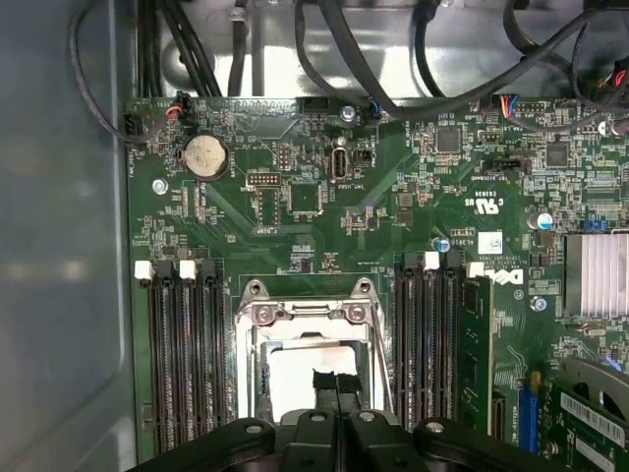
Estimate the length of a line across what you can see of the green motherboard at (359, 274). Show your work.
Real size ≈ 22.0 cm
Endpoints: (135, 280), (565, 270)
Apparent size = sqrt((565 - 135)^2 + (280 - 270)^2) = 430 px
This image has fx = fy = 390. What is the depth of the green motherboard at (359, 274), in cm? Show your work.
Distance = focal length * real size / apparent size = 390 * 22.0 / 430 = 20.0 cm
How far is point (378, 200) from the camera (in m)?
0.201
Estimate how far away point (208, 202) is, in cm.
19.8
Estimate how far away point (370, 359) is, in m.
0.201
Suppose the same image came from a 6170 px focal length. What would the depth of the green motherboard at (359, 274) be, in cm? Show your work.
Distance = focal length * real size / apparent size = 6170 * 22.0 / 430 = 315.7 cm
